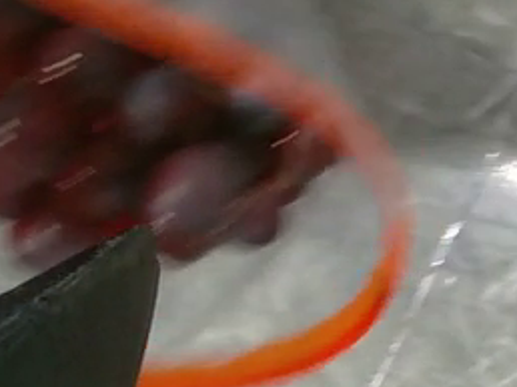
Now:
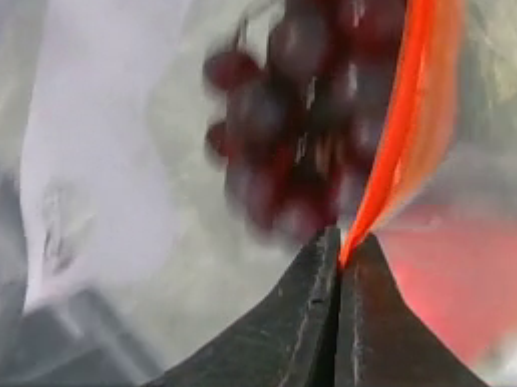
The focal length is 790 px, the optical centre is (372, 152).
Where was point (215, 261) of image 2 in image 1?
hidden
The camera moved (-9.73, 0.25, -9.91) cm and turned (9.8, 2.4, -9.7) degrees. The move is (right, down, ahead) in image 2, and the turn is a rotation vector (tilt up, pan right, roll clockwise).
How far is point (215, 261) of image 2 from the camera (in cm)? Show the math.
Same point in image 1: hidden, so can't triangulate
Depth ≈ 50.0 cm
